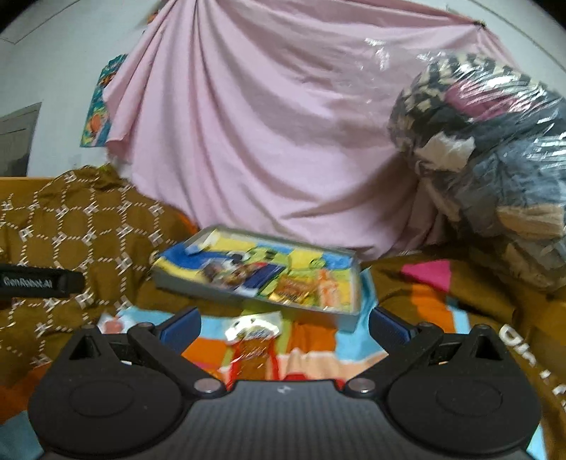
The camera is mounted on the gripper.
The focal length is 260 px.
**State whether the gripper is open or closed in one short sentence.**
The gripper is open.

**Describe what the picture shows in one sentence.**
A black two-fingered gripper faces a patterned cloth holding a shiny packet and a grey-rimmed tray of assorted items, with a draped pink cloth and a full clear plastic bag behind.

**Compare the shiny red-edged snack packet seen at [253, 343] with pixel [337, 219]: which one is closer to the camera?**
The shiny red-edged snack packet seen at [253, 343] is nearer.

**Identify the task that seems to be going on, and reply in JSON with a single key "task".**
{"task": "moving a packet into or out of a tray of assorted items"}

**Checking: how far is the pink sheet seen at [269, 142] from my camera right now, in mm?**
612 millimeters.

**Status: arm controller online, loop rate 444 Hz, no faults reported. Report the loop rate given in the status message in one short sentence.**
The loop rate is 444 Hz.

